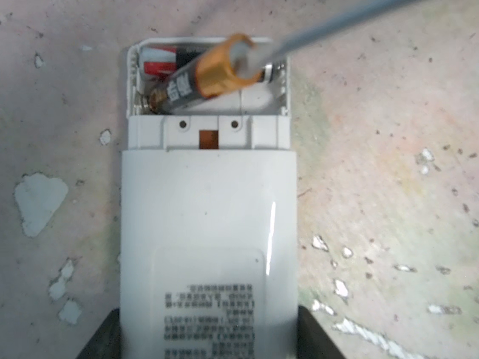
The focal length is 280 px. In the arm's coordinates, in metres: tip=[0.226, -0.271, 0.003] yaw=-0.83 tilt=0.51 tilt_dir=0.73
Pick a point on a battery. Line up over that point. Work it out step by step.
Battery: at (162, 59)
Spot straight below the gripper: (204, 320)
Error right in the image ~ -0.014 m
Error up in the image ~ 0.081 m
Image right, in the arm's axes = (cos(yaw), sin(yaw)) = (cos(-0.83), sin(-0.83)) = (0.675, -0.738)
Image up, in the arm's axes = (-sin(yaw), cos(yaw)) = (0.738, 0.675)
Move = error right * image right + error up * image up = -0.014 * (0.675, -0.738) + 0.081 * (0.738, 0.675) = (0.050, 0.065) m
New position = tip + move = (0.226, -0.271) + (0.050, 0.065) = (0.276, -0.206) m
Distance to move = sqrt(0.050**2 + 0.065**2) = 0.082 m
Lined up already (within 0.02 m)? 0.082 >= 0.02, so no
